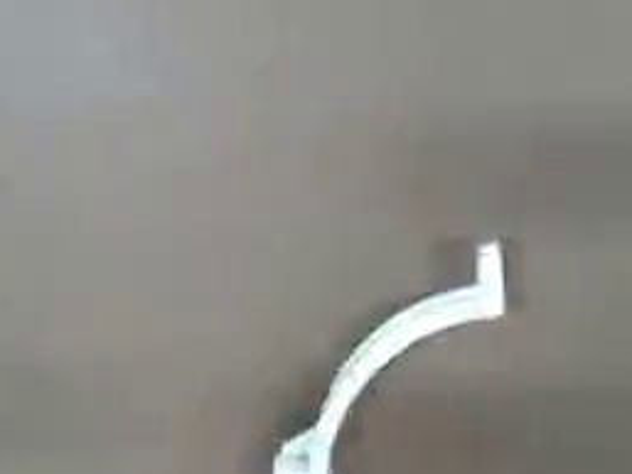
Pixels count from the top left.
Input: How far from the camera would you say the surface at (569,394) is (inches)? Format: JSON
Output: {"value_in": 12.1}
Input: How far does the camera sit from the surface at (330,423) (inches)? Format: JSON
Output: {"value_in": 12.0}
Input: From where this photo was taken, how far away is the surface at (163,97) (inches)? Format: JSON
Output: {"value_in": 11.9}
Input: How far are the surface at (205,411) and the surface at (121,249) from each other (inches)? Format: JSON
Output: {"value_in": 2.4}
